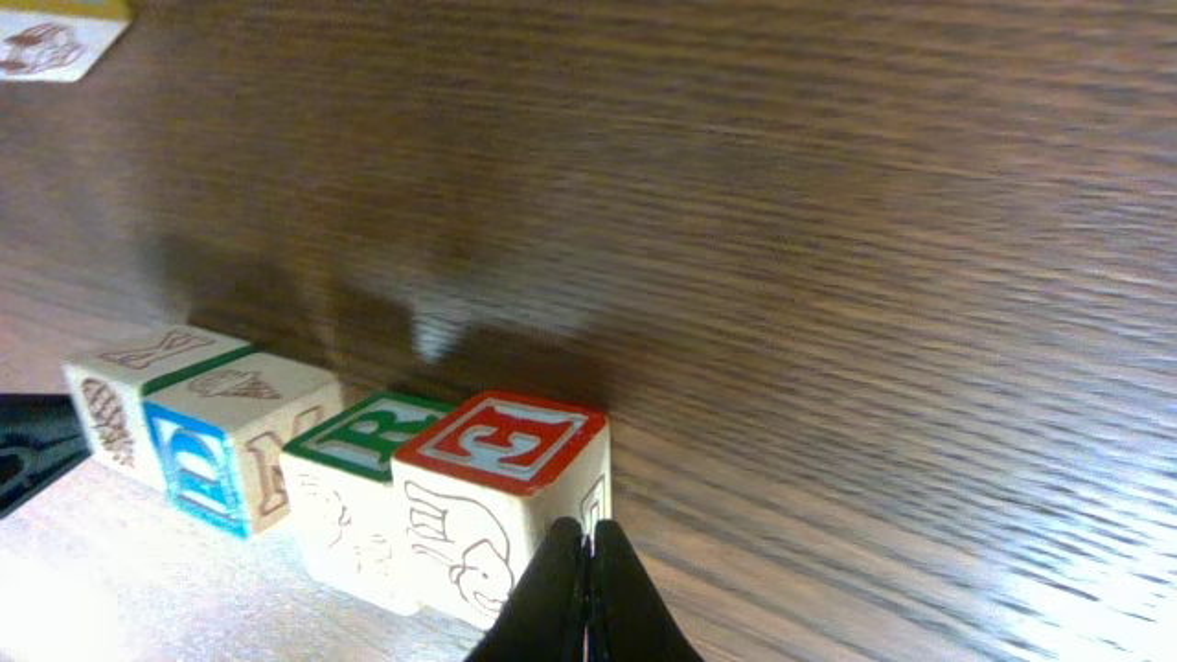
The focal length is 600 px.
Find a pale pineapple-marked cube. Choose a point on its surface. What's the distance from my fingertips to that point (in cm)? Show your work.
Where the fingertips would meet: at (582, 548), depth ≈ 9.5 cm
Pale pineapple-marked cube: at (337, 460), depth ≈ 11.4 cm
Ahead = object depth − fingertip depth = 11.4 − 9.5 = 1.9 cm
Right of the fingertips ≈ -4.7 cm
Down from the fingertips ≈ -1.0 cm
Distance = √(ahead² + right² + down²) = √(1.9² + (-4.7)² + (-1.0)²) = 5.2 cm
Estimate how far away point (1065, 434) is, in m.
0.082
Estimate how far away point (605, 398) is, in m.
0.114
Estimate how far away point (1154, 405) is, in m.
0.077
